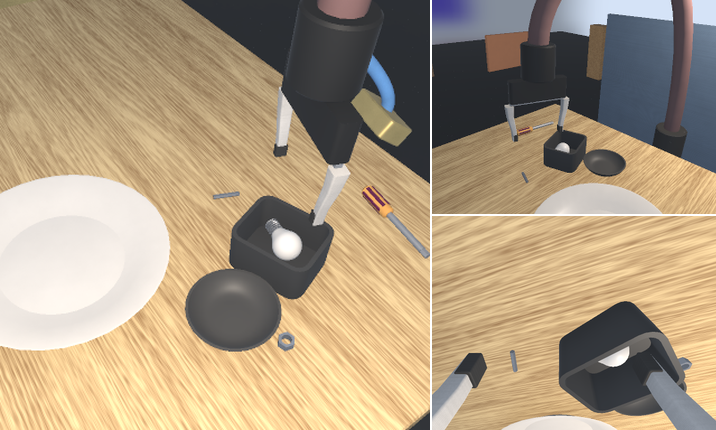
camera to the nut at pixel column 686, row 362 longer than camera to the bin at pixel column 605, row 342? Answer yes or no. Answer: yes
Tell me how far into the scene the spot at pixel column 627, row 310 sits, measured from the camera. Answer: roughly 0.134 meters
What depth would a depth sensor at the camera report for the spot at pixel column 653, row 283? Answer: roughly 0.142 meters
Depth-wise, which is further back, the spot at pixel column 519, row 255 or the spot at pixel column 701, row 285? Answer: the spot at pixel column 701, row 285
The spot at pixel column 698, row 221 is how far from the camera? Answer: roughly 0.117 meters
